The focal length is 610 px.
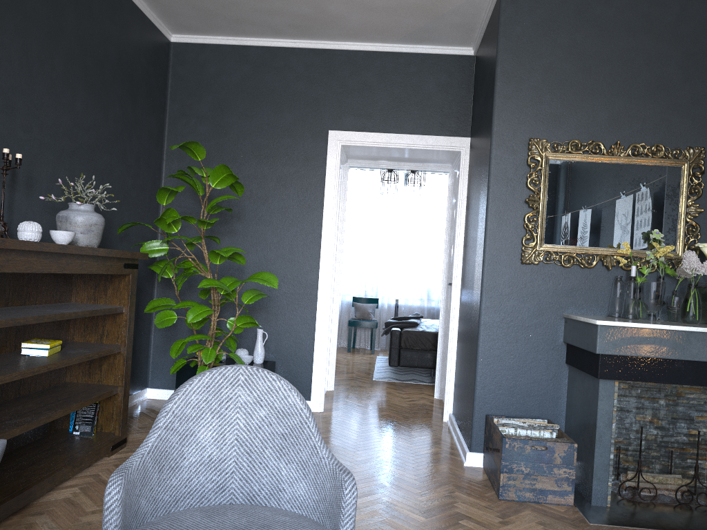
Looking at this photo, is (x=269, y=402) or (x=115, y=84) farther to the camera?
(x=115, y=84)

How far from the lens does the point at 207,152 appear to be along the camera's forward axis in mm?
5042

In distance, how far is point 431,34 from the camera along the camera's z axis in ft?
15.3

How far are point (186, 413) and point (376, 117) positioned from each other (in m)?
3.65

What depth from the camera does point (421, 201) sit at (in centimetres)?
943

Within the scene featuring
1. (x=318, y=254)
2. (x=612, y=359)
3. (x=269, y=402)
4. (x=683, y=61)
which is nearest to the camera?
(x=269, y=402)

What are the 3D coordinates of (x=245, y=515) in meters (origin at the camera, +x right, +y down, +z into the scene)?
(-0.31, 0.68, 1.74)

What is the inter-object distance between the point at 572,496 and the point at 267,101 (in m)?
3.66

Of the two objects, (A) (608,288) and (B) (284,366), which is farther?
(B) (284,366)

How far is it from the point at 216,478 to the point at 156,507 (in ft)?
0.63

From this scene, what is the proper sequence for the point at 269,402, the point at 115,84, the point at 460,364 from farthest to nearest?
the point at 460,364, the point at 115,84, the point at 269,402

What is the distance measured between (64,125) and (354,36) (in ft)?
7.68

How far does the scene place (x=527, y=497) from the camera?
10.4ft

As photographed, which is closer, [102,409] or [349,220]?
[102,409]

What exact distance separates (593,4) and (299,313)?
301 centimetres

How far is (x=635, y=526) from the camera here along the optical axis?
293 cm

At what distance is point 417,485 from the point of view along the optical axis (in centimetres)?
333

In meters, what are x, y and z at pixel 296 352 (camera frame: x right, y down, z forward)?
(-0.46, 0.64, 4.99)

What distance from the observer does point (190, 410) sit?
1.80 metres

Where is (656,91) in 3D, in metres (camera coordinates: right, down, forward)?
(1.84, -1.11, 3.72)

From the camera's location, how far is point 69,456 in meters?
3.15

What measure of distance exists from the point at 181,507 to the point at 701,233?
11.0 feet

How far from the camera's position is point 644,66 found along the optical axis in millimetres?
3723
